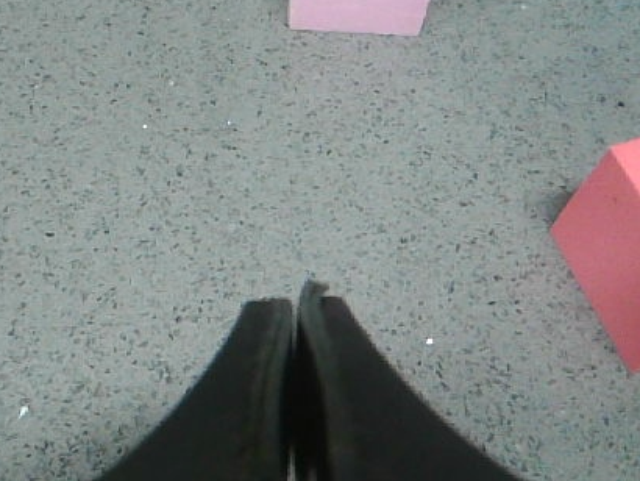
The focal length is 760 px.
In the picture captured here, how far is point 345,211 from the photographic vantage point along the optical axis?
1.012ft

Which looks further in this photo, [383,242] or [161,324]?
[383,242]

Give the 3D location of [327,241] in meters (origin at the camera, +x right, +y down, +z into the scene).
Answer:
(0.003, 0.000, 0.301)

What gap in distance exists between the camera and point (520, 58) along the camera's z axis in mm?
358

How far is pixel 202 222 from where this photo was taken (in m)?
0.299

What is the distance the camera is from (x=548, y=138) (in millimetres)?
337

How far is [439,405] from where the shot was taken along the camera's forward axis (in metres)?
0.276

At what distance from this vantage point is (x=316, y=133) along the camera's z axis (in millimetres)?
325

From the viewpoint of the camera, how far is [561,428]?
27.6cm

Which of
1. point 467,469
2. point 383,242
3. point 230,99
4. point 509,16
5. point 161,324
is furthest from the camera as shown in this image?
point 509,16

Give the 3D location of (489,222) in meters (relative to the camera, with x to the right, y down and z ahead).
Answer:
(0.068, -0.007, 0.313)

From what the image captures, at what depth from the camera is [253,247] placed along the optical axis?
0.296m

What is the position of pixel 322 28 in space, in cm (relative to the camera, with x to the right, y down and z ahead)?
(0.1, -9.9, 35.2)

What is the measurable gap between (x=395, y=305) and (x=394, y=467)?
8.64 inches

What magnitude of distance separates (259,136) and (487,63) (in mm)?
116

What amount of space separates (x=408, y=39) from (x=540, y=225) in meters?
0.109

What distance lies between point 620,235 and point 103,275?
0.185m

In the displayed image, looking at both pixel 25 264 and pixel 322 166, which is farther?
pixel 322 166

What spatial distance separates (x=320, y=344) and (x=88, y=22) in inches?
11.20

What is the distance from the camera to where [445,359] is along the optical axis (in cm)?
28.4

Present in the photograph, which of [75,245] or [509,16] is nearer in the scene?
[75,245]

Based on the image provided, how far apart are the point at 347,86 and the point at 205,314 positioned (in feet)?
0.408

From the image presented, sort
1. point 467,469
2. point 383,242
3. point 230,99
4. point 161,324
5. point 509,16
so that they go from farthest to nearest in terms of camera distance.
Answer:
point 509,16, point 230,99, point 383,242, point 161,324, point 467,469
